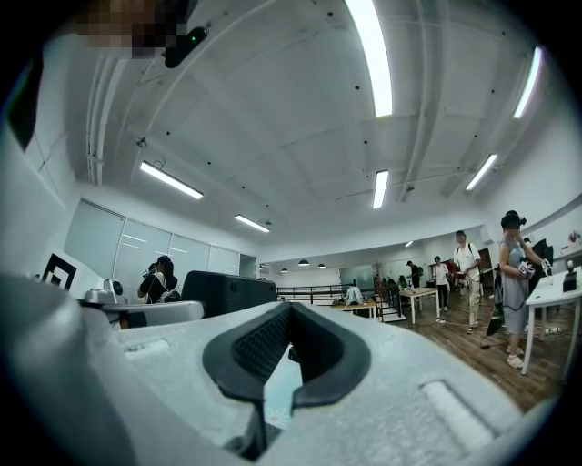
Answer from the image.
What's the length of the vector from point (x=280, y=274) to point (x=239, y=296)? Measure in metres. 6.26 metres
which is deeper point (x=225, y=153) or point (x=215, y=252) point (x=215, y=252)
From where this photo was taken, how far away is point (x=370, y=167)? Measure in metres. 2.71 metres
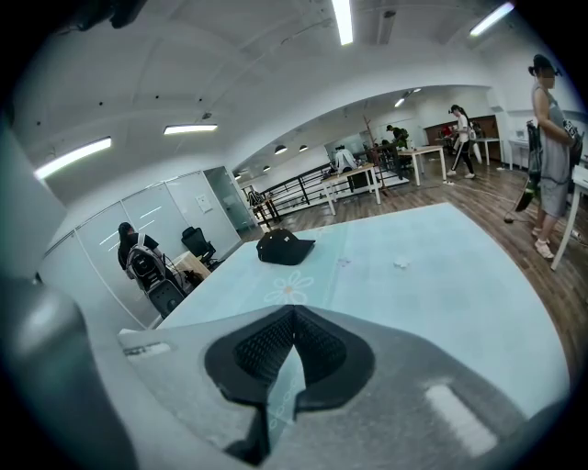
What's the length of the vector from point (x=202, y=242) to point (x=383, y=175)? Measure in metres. 4.87 metres
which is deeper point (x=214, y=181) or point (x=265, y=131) point (x=214, y=181)
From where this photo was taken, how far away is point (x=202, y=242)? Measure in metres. 2.66 metres
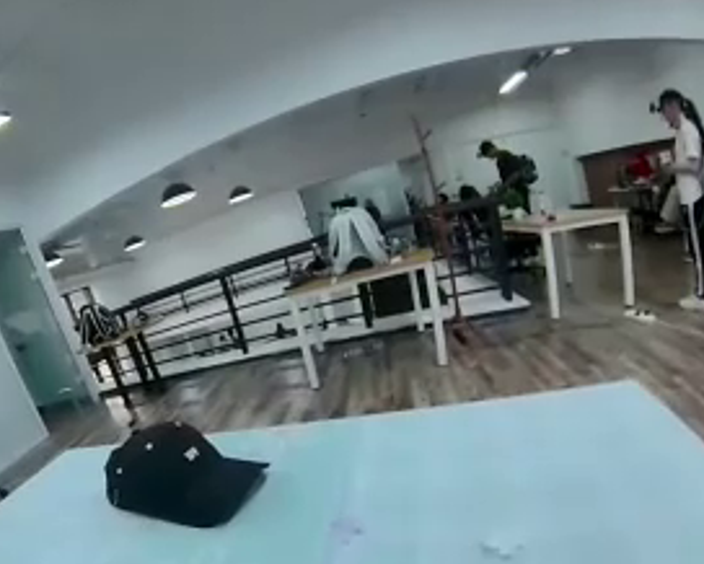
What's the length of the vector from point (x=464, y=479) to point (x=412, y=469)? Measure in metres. 0.07 metres
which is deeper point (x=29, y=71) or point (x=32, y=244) point (x=32, y=244)
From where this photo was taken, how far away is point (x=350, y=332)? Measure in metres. 3.81 metres
